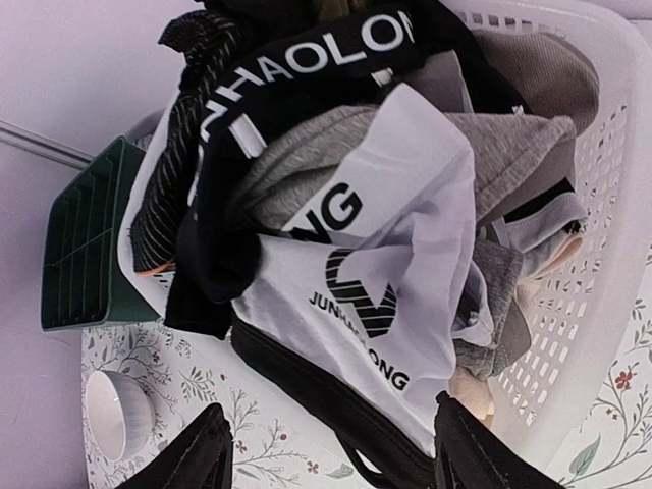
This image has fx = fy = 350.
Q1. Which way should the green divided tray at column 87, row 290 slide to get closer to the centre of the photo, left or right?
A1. right

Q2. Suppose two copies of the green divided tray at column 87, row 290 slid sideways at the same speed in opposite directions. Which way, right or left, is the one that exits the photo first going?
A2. left

